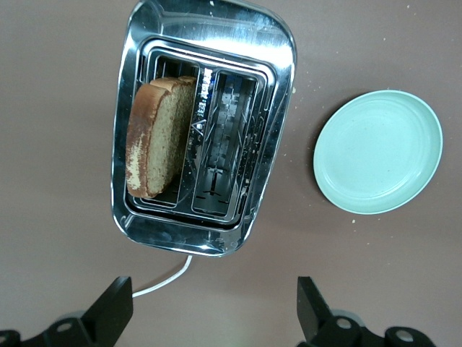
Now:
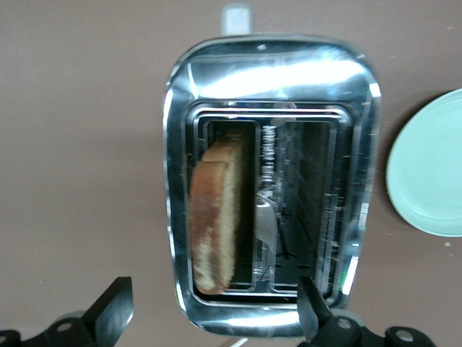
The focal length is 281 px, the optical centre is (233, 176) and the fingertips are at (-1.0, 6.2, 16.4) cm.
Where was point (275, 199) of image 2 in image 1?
[203, 132]
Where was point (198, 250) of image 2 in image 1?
[132, 151]
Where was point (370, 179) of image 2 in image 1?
[282, 132]
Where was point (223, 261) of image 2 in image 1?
[151, 169]
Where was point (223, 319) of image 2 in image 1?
[146, 230]
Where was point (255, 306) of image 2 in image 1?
[175, 222]
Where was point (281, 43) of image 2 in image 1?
[227, 4]
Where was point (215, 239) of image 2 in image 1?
[146, 144]
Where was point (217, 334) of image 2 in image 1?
[140, 242]
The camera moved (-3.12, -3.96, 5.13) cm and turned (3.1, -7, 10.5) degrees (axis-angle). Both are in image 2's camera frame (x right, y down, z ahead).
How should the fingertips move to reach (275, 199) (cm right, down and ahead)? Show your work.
In image 1: (203, 132)
Lens distortion: small
Corrected for the turn = (203, 132) rotated by (-3.1, 7, -10.5) degrees = (231, 151)
Shift in y = 151 − 199 = -48 px
Pixels from centre = 151 − 176 = -25 px
Depth = (focal length × move down − pixels from centre × move ahead) / shift = (281 × (-3.96) − (-25) × 5.13) / (-48) = (-1112.76 − (-128.25)) / (-48) = -984.51 / (-48) = 20.5 cm
Right of the camera = (x − centre x) × depth / focal length = (275 − 233) × 20.5 / 281 = 3.1 cm
Down from the camera = (y − centre y) × depth / focal length = (199 − 176) × 20.5 / 281 = 1.7 cm
Offset = (right, down, depth) − fingertips = (3.1, 1.7, 20.5) − (-1.0, 6.2, 16.4) = (4.1, -4.5, 4.1) cm
Would the fingertips close on that exact spot? no
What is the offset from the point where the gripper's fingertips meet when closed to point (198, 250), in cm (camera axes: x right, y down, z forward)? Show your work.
In image 1: (132, 151)
Lens distortion: small
Corrected for the turn = (132, 151) rotated by (-3.1, 7, -10.5) degrees = (168, 182)
Shift in y = 182 − 250 = -68 px
Pixels from centre = 182 − 176 = 6 px
Depth = (focal length × move down − pixels from centre × move ahead) / shift = (281 × (-3.96) − 6 × 5.13) / (-68) = (-1112.76 − 30.78) / (-68) = -1143.54 / (-68) = 16.8 cm
Right of the camera = (x − centre x) × depth / focal length = (198 − 233) × 16.8 / 281 = -2.1 cm
Down from the camera = (y − centre y) × depth / focal length = (250 − 176) × 16.8 / 281 = 4.4 cm
Offset = (right, down, depth) − fingertips = (-2.1, 4.4, 16.8) − (-1.0, 6.2, 16.4) = (-1.1, -1.8, 0.4) cm
Would the fingertips close on that exact spot? maybe
